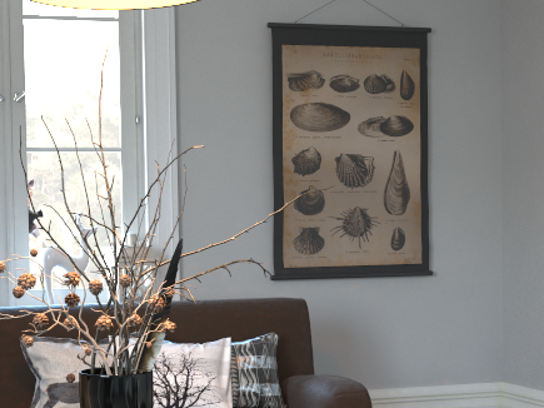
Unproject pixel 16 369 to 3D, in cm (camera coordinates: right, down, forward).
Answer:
(-93, 60, 394)

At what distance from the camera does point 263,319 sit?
4304 millimetres

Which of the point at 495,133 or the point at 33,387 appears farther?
the point at 495,133

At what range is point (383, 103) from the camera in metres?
5.14

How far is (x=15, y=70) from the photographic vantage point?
4655mm

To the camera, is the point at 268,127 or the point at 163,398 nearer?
the point at 163,398

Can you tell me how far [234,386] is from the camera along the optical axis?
13.2 feet

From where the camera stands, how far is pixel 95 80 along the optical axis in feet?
15.7

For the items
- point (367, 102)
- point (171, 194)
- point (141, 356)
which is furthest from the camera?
point (367, 102)

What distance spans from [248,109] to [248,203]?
0.41 metres

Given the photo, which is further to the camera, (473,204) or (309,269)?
(473,204)

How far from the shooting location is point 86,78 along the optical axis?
4763 mm

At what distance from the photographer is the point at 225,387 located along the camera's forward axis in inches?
154

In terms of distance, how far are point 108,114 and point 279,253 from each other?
975 mm

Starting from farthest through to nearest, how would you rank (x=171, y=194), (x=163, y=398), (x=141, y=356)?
(x=171, y=194) > (x=163, y=398) > (x=141, y=356)

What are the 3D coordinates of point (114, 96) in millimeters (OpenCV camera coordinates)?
(-683, -462, 4801)

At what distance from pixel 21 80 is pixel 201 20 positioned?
0.83m

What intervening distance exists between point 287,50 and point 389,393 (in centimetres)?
163

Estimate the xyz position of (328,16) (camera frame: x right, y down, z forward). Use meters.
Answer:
(0.25, -0.84, 5.11)

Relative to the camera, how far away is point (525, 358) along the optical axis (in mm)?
5175

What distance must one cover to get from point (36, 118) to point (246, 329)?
4.29 ft

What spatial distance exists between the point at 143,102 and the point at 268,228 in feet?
2.59

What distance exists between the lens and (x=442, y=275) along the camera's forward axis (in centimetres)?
526
